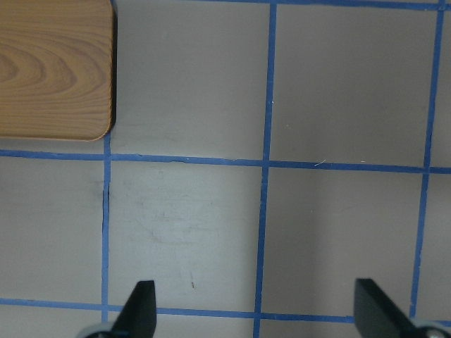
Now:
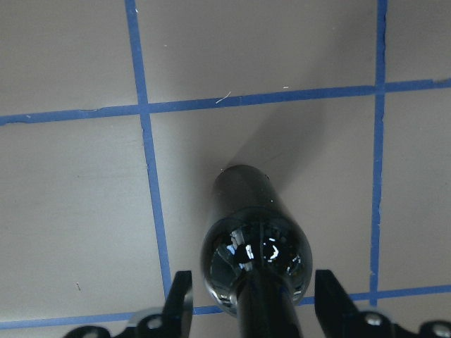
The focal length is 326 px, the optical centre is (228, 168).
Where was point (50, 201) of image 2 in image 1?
[187, 219]
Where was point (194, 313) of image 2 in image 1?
[275, 319]
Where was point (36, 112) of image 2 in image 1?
[193, 156]
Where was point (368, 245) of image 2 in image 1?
[411, 281]
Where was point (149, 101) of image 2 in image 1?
[270, 159]
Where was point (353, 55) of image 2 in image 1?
[409, 146]
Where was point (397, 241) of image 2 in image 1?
[432, 281]
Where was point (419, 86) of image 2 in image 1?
out of view
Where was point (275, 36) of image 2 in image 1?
[360, 128]
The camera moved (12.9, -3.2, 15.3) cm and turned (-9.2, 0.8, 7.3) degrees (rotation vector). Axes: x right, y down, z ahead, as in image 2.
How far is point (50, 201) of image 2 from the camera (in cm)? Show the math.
In image 1: (187, 219)
Lens distortion: small
Corrected for the turn = (187, 219) rotated by (9.2, -0.8, -7.3) degrees = (186, 171)
Disparity in x = 186 - 50 = 136 px
Pixels from centre = 186 - 228 = -42 px
Depth = (focal length * move right - pixels from centre * move ahead) / disparity = (326 * 12.9 - (-42) * 15.3) / 136 = (4205.4 - (-642.6)) / 136 = 4848 / 136 = 35.6 cm
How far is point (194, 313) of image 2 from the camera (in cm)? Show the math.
In image 1: (275, 319)
Lens distortion: small
Corrected for the turn = (275, 319) rotated by (9.2, -0.8, -7.3) degrees = (282, 253)
Disparity in x = 282 - 194 = 88 px
Pixels from centre = 282 - 228 = 54 px
Depth = (focal length * move right - pixels from centre * move ahead) / disparity = (326 * 12.9 - 54 * 15.3) / 88 = (4205.4 - 826.2) / 88 = 3379.2 / 88 = 38.4 cm
